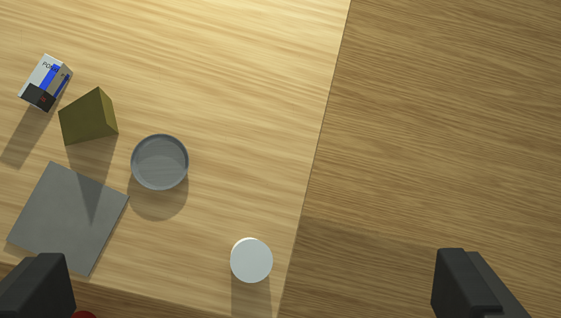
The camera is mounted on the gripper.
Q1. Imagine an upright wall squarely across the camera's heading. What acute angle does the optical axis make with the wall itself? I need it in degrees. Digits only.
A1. 11

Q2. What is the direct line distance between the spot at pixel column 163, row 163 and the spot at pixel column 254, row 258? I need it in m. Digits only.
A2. 0.176

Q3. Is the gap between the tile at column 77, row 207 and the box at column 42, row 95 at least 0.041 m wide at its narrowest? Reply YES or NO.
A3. YES.

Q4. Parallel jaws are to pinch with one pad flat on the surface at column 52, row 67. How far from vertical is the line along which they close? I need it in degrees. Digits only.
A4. 0

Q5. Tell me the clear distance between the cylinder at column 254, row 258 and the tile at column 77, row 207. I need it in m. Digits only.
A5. 0.141

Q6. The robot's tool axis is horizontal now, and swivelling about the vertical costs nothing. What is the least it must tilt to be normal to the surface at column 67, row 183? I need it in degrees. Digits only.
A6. 90

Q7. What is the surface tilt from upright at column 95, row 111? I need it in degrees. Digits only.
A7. 50

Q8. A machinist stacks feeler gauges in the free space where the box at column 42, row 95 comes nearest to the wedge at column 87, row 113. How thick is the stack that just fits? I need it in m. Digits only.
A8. 0.009

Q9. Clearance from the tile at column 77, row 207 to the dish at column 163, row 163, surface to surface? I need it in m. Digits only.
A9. 0.022

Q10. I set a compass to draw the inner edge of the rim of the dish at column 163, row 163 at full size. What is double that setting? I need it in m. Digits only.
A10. 0.068

